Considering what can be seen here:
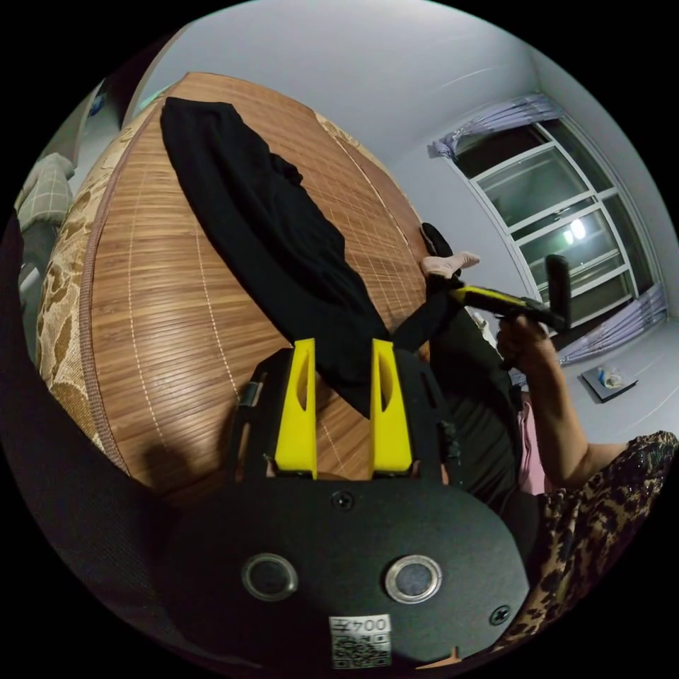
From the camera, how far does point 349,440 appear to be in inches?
10.13

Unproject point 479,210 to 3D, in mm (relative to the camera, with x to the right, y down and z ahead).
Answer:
(1707, -1653, 1756)

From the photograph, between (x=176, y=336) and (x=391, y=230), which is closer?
(x=176, y=336)

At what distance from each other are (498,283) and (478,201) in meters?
1.081

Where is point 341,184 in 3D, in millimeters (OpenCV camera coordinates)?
(3, -537, 540)

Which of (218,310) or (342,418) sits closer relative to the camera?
(218,310)

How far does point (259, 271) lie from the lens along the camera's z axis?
227 millimetres

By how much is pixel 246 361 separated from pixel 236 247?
5.67 inches

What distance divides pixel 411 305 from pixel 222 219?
523mm

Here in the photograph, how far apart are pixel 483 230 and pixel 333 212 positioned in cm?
245.8

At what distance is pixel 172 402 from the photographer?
0.130 meters

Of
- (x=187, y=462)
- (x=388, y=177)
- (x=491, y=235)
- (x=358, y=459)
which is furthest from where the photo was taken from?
(x=491, y=235)

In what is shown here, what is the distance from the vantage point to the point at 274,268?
0.243m

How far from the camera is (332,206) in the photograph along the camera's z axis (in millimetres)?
439

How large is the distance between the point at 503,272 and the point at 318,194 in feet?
8.085

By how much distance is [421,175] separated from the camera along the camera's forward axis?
2.013 metres

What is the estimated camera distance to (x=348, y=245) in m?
0.422

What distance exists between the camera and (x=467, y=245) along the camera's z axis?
197.1 cm

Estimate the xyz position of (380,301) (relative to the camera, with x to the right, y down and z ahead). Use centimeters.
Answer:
(8.9, -9.8, 44.0)

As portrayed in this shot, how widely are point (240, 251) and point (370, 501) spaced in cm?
26.8

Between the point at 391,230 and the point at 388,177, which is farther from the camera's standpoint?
the point at 388,177

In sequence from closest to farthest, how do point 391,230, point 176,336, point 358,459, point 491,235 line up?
point 176,336 → point 358,459 → point 391,230 → point 491,235

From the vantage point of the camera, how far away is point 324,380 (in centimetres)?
26.2
